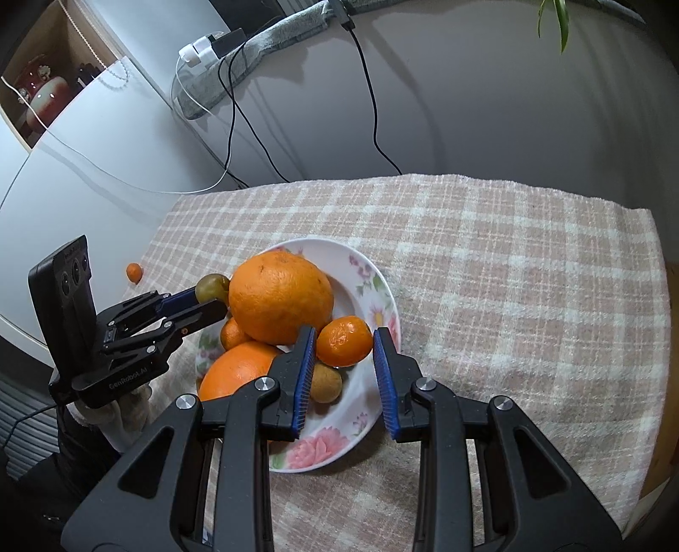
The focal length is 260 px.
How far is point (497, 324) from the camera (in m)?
0.149
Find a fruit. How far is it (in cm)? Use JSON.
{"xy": [279, 292], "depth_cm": 14.7}
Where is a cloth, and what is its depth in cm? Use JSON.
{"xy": [534, 296], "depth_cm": 14.5}
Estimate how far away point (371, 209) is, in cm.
24.6
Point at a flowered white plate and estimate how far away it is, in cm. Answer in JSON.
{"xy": [333, 430], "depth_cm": 13.6}
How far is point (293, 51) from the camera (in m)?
0.276
